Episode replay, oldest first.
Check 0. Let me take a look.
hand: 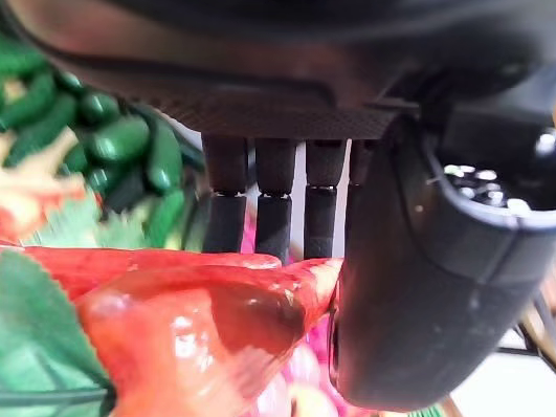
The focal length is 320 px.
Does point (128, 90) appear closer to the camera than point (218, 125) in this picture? Yes.
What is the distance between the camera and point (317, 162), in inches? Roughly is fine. 6 inches.
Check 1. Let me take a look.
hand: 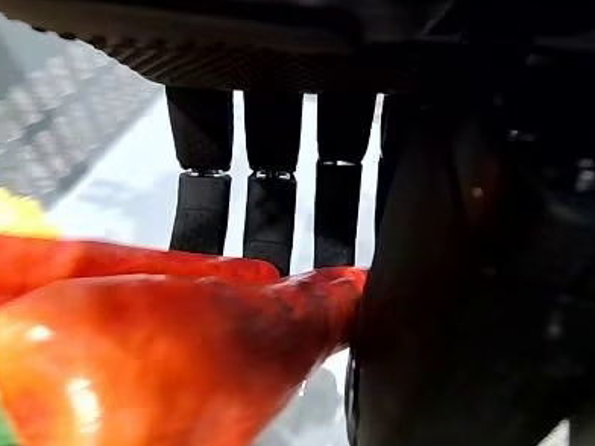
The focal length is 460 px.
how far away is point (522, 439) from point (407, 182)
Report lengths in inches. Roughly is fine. 2 inches.
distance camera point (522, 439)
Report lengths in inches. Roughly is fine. 3 inches.
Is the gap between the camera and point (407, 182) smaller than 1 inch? No.
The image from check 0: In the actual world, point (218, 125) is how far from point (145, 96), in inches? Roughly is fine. 1 inch.
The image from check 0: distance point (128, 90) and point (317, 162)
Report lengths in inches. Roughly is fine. 4 inches.
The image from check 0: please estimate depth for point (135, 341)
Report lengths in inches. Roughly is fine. 2 inches.
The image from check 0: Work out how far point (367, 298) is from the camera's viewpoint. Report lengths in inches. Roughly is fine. 2 inches.
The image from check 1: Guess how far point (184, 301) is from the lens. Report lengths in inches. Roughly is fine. 3 inches.
